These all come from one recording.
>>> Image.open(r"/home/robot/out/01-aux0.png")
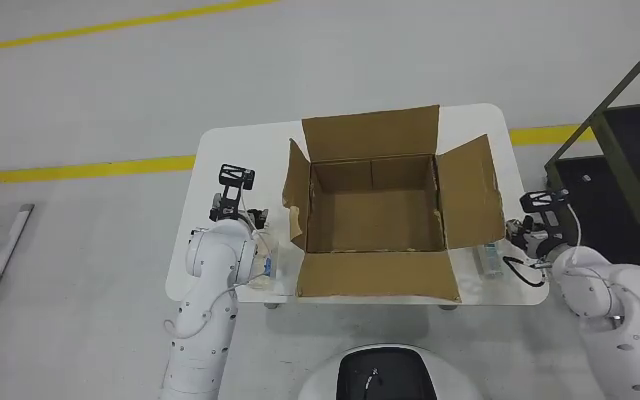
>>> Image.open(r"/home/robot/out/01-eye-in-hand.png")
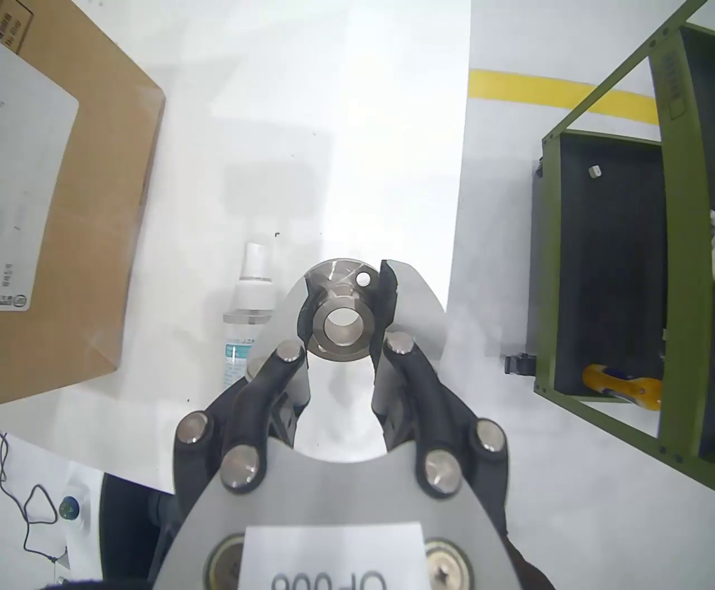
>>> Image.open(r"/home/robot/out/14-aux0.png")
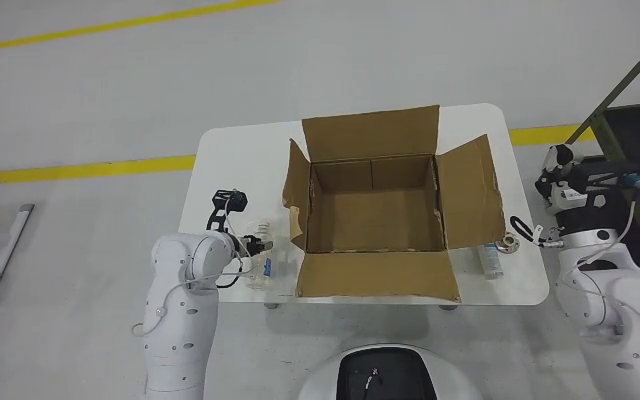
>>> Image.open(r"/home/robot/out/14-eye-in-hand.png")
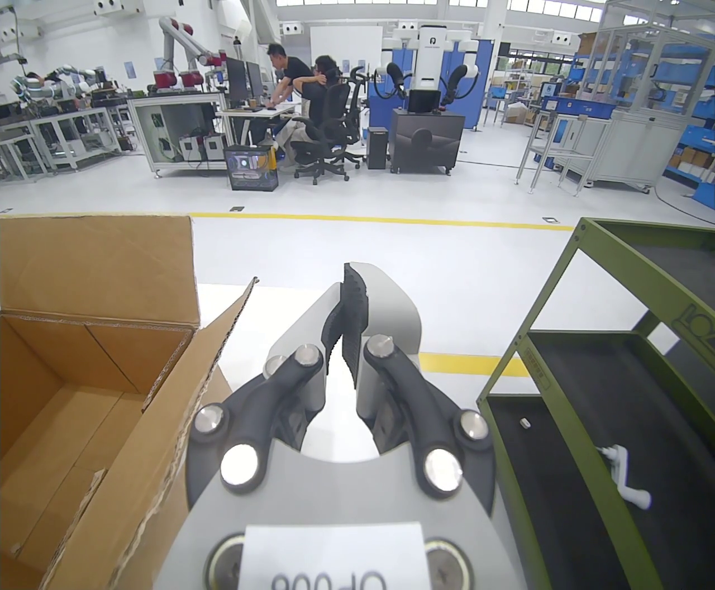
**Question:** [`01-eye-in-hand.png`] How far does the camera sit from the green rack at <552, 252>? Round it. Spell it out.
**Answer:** sixty-three centimetres

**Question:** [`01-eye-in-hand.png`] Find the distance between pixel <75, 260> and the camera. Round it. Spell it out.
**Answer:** seventeen centimetres

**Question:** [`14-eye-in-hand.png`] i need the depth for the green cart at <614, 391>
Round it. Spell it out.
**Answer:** fifty-nine centimetres

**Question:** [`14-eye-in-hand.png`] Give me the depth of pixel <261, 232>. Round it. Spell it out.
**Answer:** two hundred fourteen centimetres

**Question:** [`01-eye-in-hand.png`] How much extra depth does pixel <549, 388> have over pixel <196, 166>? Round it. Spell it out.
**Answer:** forty centimetres

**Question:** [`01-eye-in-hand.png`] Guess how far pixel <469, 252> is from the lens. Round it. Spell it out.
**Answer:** seventy-eight centimetres

